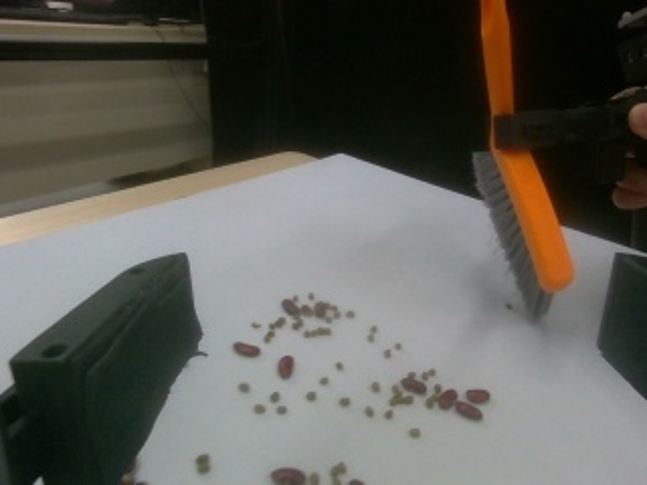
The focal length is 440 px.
### What's the distance to the beans @ x=375, y=386 from the camera position?
~26.1cm

### the depth at the spot at x=1, y=81?
~122.2cm

### Say the depth of the spot at x=174, y=69.
~151.8cm

### What is the direct line distance between the beans @ x=375, y=386 and the spot at x=174, y=69?
~152.1cm

### Depth estimate for the spot at x=603, y=150, please.
~27.3cm

### How far off is the spot at x=39, y=75 from whoever took this picture?
~127.6cm

